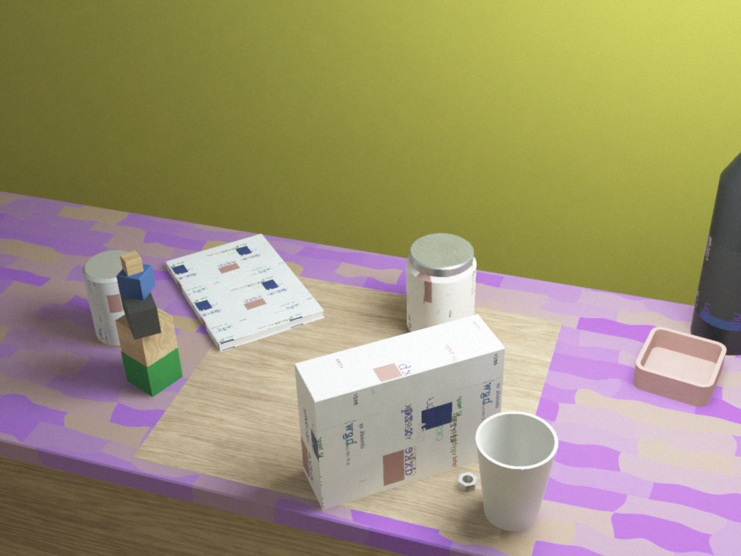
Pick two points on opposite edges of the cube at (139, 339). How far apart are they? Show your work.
Physical size ≈ 6.8 cm
Opposite edges: (120, 343), (175, 332)
Size in the image = √((175 - 120)² + (343 - 332)²) = 56 px
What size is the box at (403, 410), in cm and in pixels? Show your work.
Physical size ≈ 22.6 cm
Opposite edges: (301, 438), (502, 384)
Size in the image = √((502 - 301)² + (438 - 384)²) = 208 px
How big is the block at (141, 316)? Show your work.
Physical size ≈ 4.5 cm
Opposite edges: (137, 299), (147, 336)
Size in the image = √((147 - 137)² + (336 - 299)²) = 38 px
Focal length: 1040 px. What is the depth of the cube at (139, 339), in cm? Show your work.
Depth = focal length × physical size / size in the image = 1040 × 6.8 / 56 = 126.3 cm
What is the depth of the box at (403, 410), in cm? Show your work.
Depth = focal length × physical size / size in the image = 1040 × 22.6 / 208 = 113.0 cm
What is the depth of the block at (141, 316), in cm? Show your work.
Depth = focal length × physical size / size in the image = 1040 × 4.5 / 38 = 123.2 cm
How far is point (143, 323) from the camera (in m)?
1.22
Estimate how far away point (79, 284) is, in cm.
149.7
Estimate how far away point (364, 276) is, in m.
1.50
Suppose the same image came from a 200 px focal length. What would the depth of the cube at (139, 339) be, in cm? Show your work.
Depth = focal length × physical size / size in the image = 200 × 6.8 / 56 = 24.3 cm
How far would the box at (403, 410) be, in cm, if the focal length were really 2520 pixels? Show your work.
Depth = focal length × physical size / size in the image = 2520 × 22.6 / 208 = 273.8 cm
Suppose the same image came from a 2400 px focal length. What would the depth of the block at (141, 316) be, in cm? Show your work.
Depth = focal length × physical size / size in the image = 2400 × 4.5 / 38 = 284.2 cm
